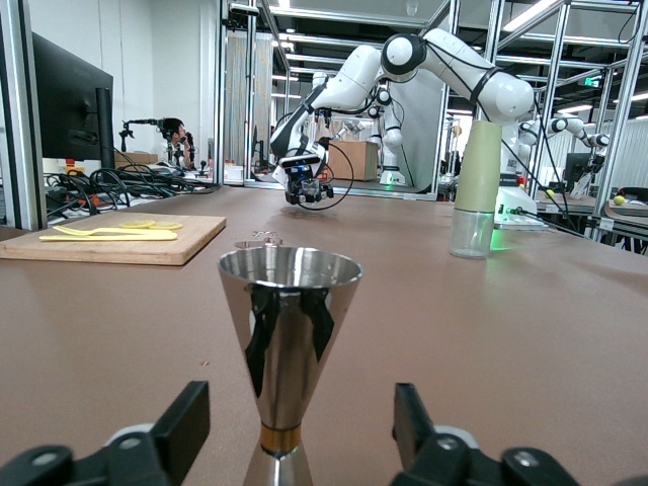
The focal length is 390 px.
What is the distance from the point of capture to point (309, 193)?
1116 mm

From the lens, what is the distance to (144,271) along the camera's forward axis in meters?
0.49

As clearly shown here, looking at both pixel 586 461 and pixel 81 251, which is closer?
pixel 586 461

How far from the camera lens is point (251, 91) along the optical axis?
2468mm

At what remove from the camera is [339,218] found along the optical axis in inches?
42.17

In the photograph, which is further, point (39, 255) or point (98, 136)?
point (98, 136)

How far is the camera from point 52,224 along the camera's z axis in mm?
725

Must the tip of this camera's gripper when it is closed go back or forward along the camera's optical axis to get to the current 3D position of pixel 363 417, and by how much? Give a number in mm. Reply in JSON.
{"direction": "forward", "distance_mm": 71}

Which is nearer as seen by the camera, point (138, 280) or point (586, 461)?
point (586, 461)

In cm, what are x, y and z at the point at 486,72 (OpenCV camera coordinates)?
(39.8, -43.8, 97.3)

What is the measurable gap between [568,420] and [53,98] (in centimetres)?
136.6

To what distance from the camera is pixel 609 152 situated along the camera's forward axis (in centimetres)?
180.3

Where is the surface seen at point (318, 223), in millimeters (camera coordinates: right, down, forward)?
(-22, -59, 964)

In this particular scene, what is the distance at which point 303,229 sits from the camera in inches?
34.14

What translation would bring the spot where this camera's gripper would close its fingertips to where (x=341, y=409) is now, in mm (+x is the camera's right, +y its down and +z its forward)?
(19, 38, 77)

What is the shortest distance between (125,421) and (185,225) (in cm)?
53.1

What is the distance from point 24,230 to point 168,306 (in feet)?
1.32

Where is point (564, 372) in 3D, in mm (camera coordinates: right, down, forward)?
(187, 99, 307)

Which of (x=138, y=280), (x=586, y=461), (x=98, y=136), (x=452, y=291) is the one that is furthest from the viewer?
(x=98, y=136)

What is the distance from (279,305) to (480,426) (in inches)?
7.42

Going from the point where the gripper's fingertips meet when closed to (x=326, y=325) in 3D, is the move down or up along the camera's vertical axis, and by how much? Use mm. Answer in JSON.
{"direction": "up", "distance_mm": 39}

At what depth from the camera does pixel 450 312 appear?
1.380 ft

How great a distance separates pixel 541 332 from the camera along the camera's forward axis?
1.257ft

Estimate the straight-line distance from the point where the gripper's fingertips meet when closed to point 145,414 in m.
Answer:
0.12

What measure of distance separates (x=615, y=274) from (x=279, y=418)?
0.70 m

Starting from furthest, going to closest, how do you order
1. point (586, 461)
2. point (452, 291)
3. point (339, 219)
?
1. point (339, 219)
2. point (452, 291)
3. point (586, 461)

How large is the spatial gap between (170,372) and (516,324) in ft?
1.08
